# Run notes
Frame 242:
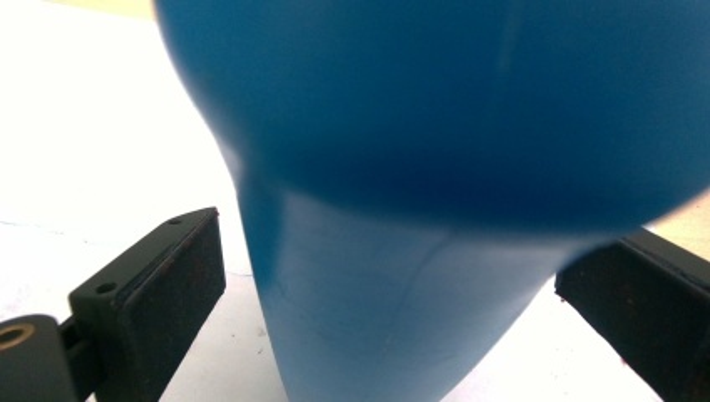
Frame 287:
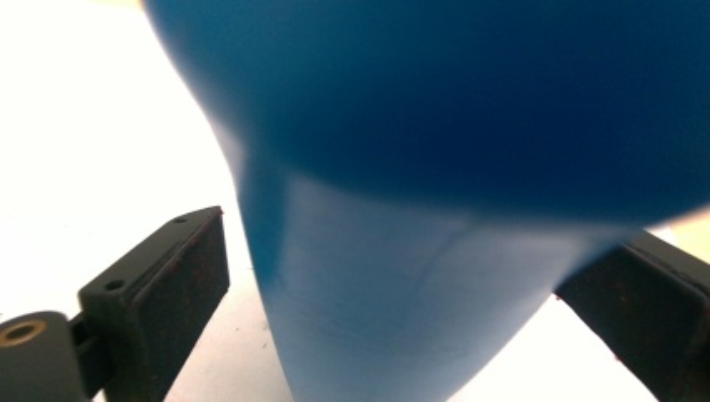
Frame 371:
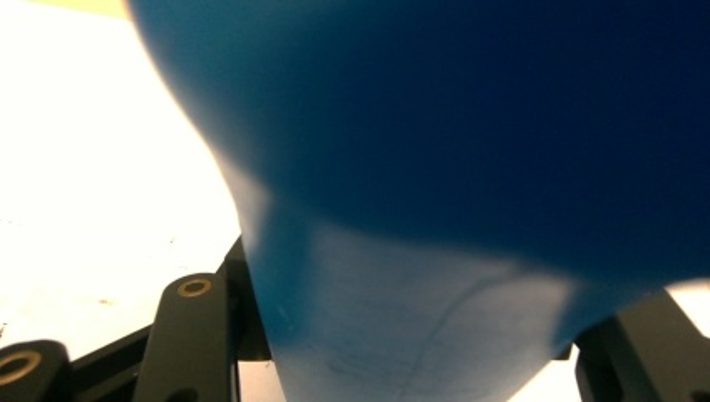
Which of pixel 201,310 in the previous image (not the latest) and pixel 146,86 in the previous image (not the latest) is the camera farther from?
The more distant is pixel 146,86 in the previous image (not the latest).
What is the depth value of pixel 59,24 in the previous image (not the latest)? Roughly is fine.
I'd say 0.29 meters.
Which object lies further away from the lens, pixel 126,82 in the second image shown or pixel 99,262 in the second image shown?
Pixel 126,82 in the second image shown is further.
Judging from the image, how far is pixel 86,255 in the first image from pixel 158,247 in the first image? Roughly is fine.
~0.15 meters
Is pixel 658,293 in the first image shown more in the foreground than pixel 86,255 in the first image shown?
yes
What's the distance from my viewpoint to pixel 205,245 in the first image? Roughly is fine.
It's 0.08 meters away.
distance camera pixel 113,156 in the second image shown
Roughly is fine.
The depth is 0.21 meters.
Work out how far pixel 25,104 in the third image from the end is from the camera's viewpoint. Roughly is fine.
That's 0.24 meters.
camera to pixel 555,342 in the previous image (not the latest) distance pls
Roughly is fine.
Roughly 0.16 meters.
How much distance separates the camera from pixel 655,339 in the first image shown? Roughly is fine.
That's 0.07 meters.
